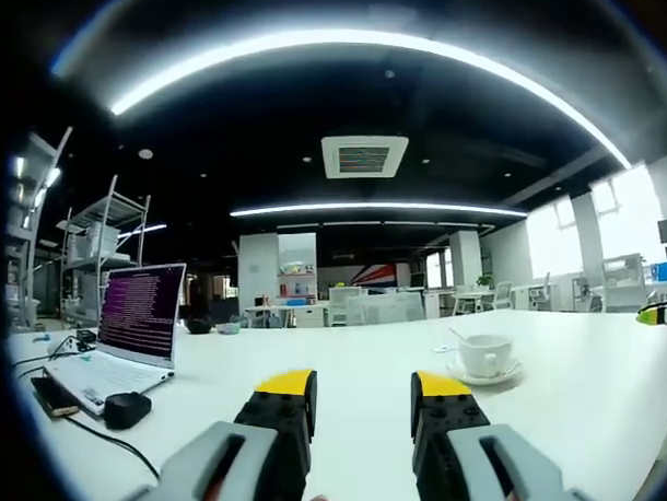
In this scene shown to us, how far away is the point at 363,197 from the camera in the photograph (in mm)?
3972

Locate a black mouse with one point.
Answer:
(127, 409)

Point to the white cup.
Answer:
(488,353)

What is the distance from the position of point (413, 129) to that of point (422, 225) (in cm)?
359.8

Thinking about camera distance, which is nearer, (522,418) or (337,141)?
(522,418)

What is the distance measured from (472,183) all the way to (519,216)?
240.4cm

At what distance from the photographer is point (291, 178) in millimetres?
3248

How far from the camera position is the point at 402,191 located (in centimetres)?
372.9

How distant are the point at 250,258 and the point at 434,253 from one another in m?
4.563

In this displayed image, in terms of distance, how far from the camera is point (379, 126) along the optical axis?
7.226 feet

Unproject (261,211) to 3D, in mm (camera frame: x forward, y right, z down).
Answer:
(4157, -1349, -736)

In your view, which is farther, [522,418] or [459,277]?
[459,277]

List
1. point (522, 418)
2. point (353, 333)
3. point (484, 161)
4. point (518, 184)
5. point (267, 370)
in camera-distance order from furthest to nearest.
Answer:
point (518, 184) > point (484, 161) > point (353, 333) > point (267, 370) > point (522, 418)

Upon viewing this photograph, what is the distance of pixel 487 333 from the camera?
0.608 m

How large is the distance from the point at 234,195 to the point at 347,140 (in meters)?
2.229

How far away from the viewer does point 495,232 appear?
17.543ft

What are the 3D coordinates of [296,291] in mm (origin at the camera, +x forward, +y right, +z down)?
(4047, -659, 723)

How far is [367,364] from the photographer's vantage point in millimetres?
483

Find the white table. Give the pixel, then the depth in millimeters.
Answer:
(318, 362), 521 millimeters

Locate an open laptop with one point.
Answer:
(119, 337)

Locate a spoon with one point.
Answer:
[457, 335]

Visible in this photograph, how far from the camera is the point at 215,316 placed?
455.3 cm
